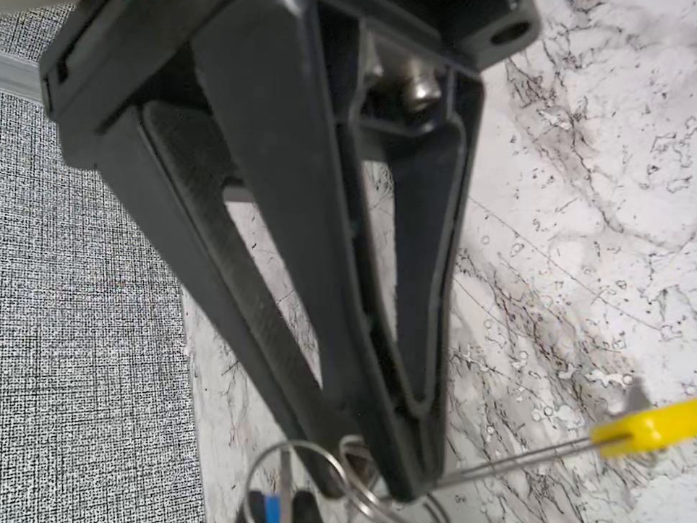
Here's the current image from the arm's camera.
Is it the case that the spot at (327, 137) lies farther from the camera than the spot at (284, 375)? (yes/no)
no
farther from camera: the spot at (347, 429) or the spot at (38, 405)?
the spot at (38, 405)
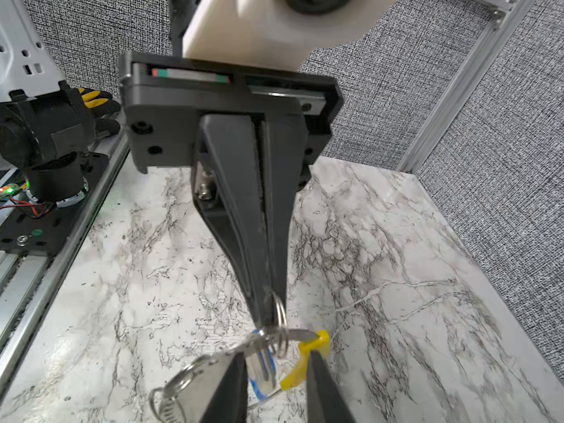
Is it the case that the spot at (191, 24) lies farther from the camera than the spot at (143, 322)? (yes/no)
no
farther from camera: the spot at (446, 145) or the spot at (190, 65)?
the spot at (446, 145)
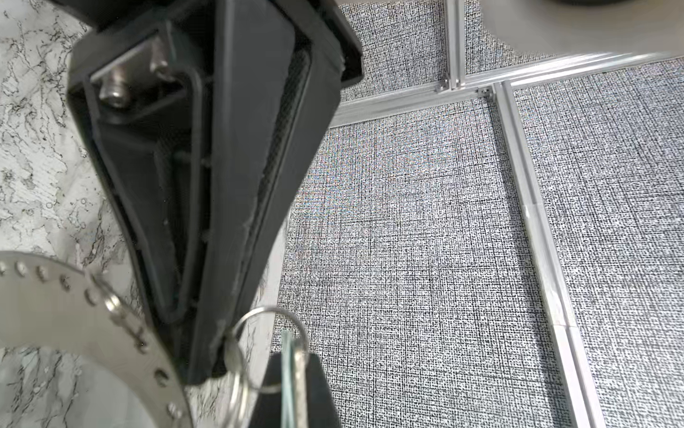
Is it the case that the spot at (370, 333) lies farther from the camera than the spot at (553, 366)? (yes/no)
yes
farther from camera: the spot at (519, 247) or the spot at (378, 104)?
the spot at (378, 104)
